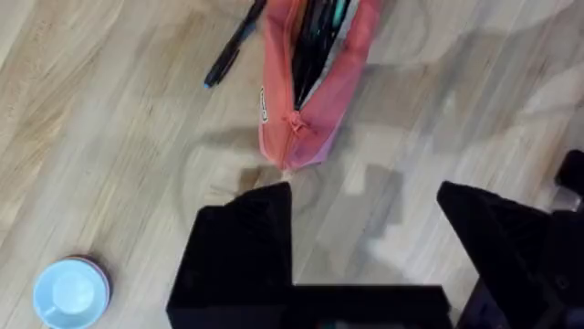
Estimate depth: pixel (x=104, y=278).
371 mm
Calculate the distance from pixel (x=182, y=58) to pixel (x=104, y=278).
263 mm
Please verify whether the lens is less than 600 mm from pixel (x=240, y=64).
Yes
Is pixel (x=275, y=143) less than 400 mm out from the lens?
Yes
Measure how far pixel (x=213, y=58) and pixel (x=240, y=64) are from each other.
32 mm
